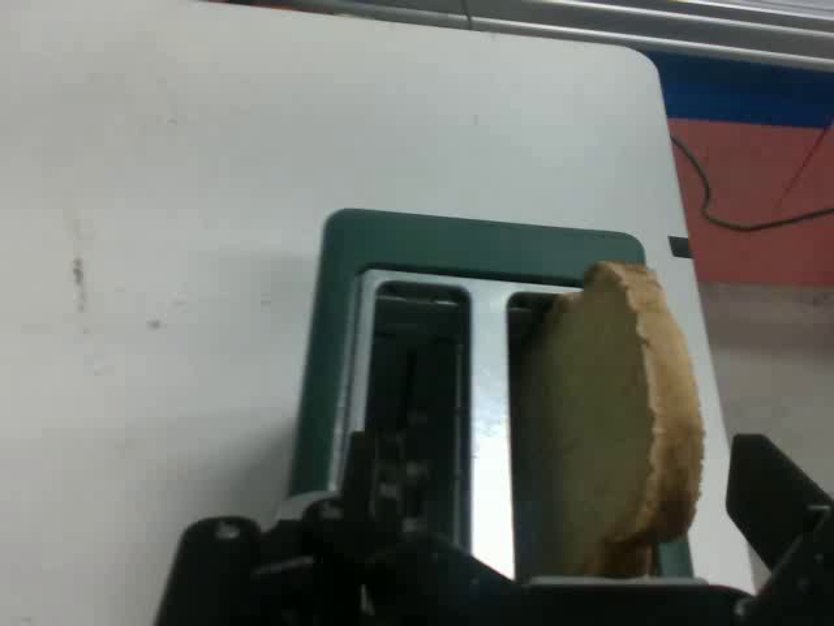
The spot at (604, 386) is 19 cm above the tabletop.
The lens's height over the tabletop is 39 cm.
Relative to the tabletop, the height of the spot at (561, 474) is 15 cm.
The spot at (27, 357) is 0 cm above the tabletop.
